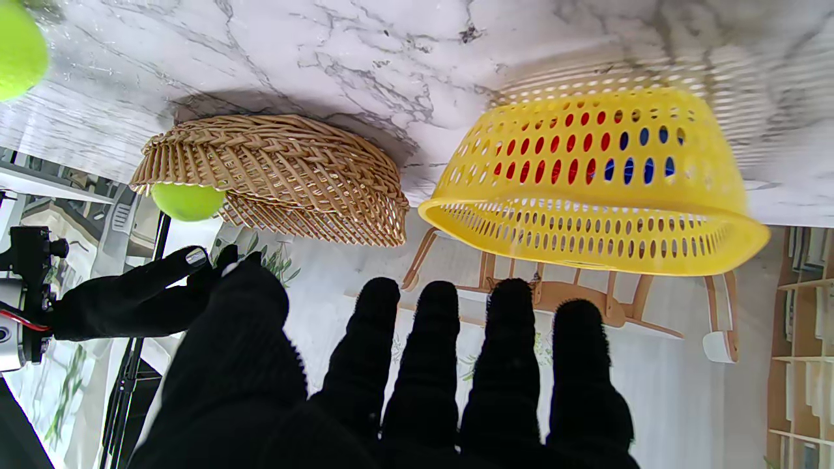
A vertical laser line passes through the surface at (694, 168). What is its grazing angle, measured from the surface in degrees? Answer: 19°.
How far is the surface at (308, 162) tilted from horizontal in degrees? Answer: 81°.
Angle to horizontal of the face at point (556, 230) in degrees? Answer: 76°.
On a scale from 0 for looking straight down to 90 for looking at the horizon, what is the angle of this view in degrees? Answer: 80°.
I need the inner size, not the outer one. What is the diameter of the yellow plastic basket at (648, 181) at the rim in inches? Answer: 6.5 in.
